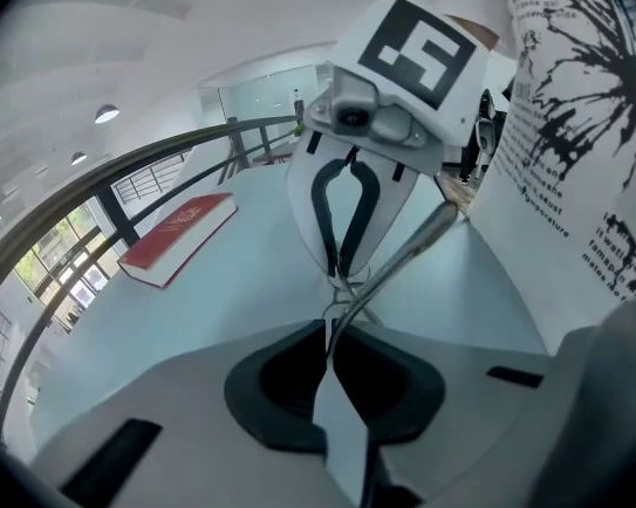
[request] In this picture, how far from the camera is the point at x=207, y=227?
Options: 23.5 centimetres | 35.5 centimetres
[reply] 35.5 centimetres
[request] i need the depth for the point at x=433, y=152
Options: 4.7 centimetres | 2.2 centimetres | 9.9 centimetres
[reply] 9.9 centimetres
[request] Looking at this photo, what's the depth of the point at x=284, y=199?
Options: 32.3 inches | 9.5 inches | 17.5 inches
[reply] 17.5 inches
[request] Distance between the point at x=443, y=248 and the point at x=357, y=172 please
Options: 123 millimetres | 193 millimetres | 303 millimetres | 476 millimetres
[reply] 193 millimetres
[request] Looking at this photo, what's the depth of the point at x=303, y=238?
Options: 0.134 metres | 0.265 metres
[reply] 0.134 metres
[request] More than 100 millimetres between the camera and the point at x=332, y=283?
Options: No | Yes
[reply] Yes
